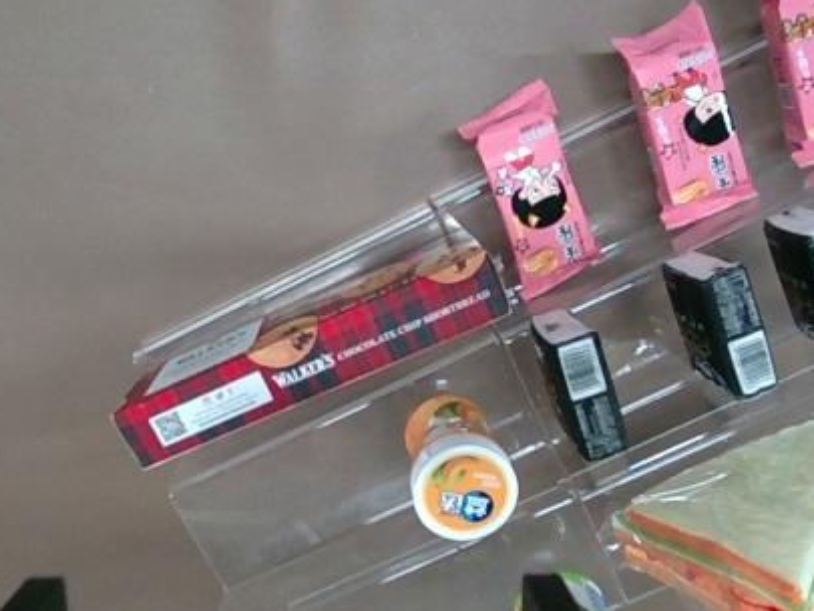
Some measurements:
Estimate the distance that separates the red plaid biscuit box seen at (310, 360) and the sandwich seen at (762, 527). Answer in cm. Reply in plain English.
The 3D distance between the red plaid biscuit box seen at (310, 360) and the sandwich seen at (762, 527) comes to 24.3 centimeters.
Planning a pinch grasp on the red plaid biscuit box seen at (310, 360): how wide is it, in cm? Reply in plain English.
For the red plaid biscuit box seen at (310, 360), the width is 5.1 centimeters.
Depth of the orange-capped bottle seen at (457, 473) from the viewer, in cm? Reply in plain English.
The camera sees the orange-capped bottle seen at (457, 473) at a depth of 39.8 centimeters.
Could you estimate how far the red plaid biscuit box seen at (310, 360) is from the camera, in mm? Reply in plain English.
From where the picture was taken, the red plaid biscuit box seen at (310, 360) is about 448 millimeters away.
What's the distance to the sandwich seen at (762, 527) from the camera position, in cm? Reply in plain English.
The z-distance from the camera to the sandwich seen at (762, 527) is 35.4 centimeters.
